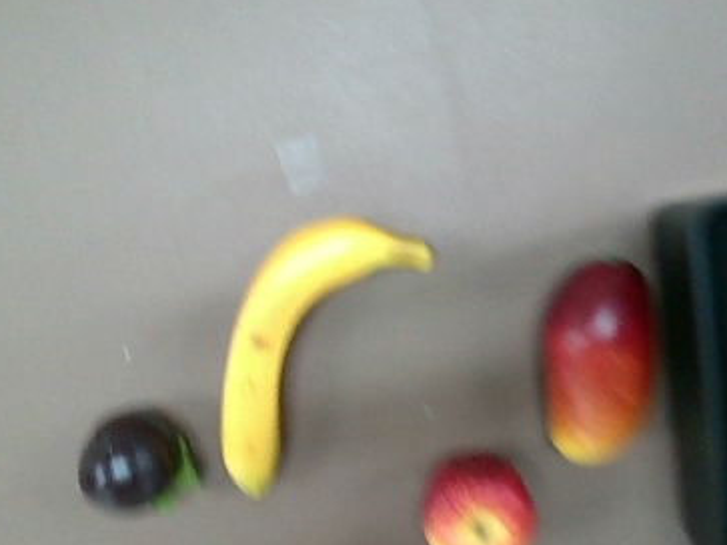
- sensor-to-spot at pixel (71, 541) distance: 0.512 m
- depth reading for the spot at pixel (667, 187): 0.456 m
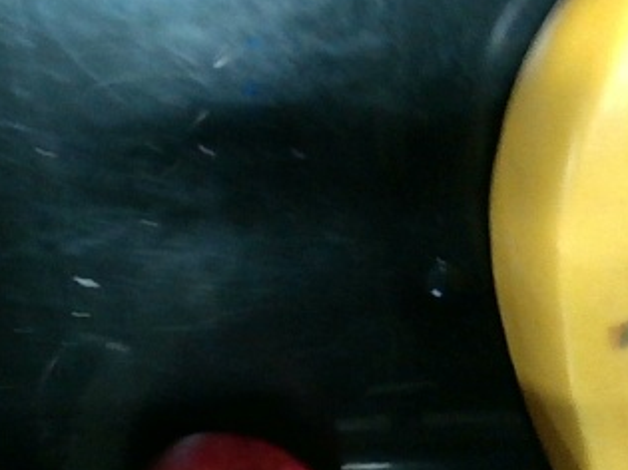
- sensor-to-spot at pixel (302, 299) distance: 0.203 m
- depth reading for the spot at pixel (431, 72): 0.190 m
